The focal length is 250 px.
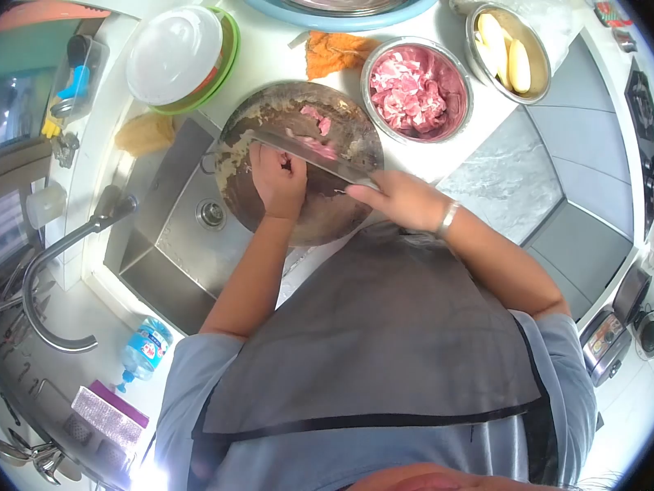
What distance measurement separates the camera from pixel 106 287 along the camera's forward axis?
0.613 metres

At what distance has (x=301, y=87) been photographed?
339mm

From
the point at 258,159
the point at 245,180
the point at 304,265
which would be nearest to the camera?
the point at 258,159

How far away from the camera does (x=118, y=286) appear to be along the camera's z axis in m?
0.619

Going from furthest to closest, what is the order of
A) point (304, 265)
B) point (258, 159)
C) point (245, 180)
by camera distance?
point (304, 265) > point (245, 180) > point (258, 159)

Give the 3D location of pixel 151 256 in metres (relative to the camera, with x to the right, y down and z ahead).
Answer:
(-0.653, 0.044, 0.772)

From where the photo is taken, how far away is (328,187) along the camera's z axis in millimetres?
419

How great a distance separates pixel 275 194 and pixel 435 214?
0.734 ft

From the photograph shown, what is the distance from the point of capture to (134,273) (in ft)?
2.518

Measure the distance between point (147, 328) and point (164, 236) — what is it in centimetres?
33.6

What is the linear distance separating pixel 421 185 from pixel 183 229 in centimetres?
75.8

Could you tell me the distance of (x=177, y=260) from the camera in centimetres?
80.6

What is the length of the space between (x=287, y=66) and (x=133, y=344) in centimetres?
84.5

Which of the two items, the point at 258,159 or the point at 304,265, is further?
the point at 304,265

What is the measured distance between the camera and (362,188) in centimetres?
32.1

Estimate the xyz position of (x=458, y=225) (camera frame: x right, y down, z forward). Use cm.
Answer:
(15.6, -2.3, 26.9)

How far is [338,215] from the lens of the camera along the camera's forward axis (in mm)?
425

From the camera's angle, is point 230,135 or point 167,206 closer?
point 230,135

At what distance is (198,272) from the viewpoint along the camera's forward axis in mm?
825

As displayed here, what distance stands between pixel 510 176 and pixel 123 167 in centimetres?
176.1

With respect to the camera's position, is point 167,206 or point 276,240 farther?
point 167,206

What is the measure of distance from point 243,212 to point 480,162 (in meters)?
1.302

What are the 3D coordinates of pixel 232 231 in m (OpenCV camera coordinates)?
(-0.299, -0.044, 0.759)
